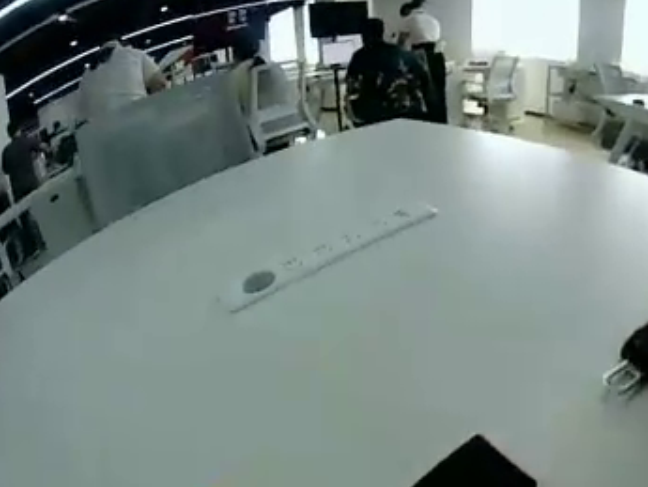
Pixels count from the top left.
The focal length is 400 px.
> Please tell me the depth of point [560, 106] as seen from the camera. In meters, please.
approx. 3.664 m
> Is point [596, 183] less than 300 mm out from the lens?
no
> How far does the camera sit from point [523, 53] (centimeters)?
approx. 402.0 cm
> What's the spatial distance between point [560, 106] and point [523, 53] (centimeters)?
approx. 90.0 cm
